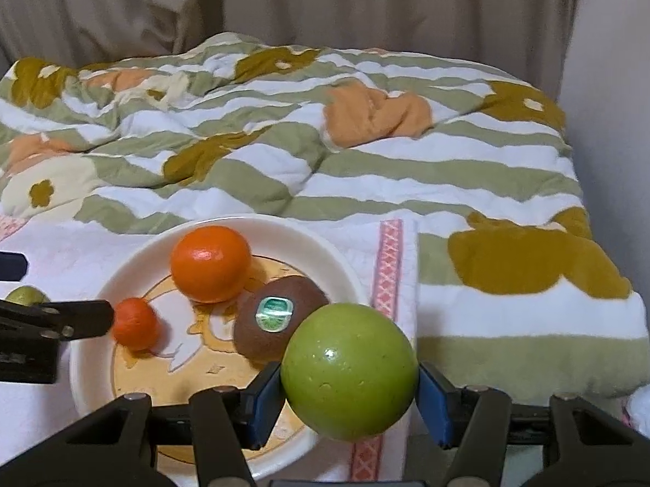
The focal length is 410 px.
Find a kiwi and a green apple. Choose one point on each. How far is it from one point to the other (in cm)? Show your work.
Kiwi: at (276, 323), depth ≈ 22.8 cm
Green apple: at (350, 372), depth ≈ 11.8 cm
Offset across the image ≈ 4.1 cm
Depth offset = 22.8 - 11.8 = 11.0 cm
Straight-line distance = sqrt(offset across the image^2 + depth offset^2) = sqrt(4.1^2 + 11.0^2) = 11.7 cm
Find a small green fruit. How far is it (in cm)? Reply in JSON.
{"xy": [26, 295], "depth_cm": 24.2}
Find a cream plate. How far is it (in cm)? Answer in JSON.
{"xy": [90, 375], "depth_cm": 22.6}
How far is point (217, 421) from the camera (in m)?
0.082
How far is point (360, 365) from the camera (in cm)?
11.9
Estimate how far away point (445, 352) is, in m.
0.399
